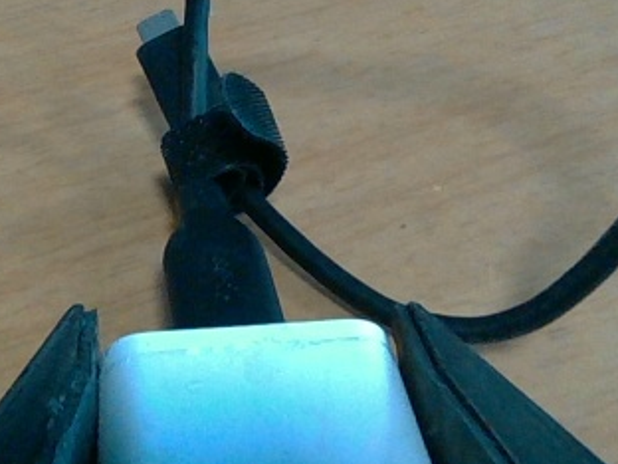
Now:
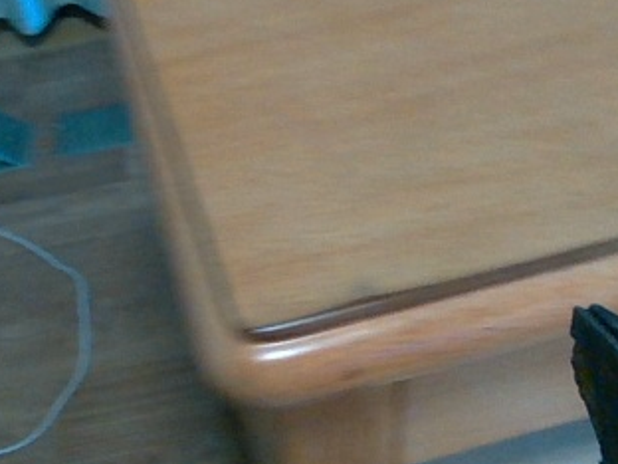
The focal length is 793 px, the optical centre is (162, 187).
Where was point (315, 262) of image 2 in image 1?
out of view
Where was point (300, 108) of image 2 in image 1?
out of view
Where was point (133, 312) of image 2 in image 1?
out of view
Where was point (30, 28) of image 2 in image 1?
out of view
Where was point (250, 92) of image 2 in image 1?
out of view
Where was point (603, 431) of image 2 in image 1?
on the gripper
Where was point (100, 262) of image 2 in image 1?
out of view
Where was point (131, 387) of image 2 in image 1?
out of view
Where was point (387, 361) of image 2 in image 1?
out of view
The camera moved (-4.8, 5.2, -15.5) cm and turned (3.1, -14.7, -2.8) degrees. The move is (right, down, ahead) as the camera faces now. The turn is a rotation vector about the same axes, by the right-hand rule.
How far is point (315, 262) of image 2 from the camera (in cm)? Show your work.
Match in image 1: out of view, so can't triangulate
Estimated depth: about 23.5 cm
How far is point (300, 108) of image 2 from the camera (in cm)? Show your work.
Match in image 1: out of view, so can't triangulate
Estimated depth: about 30.1 cm
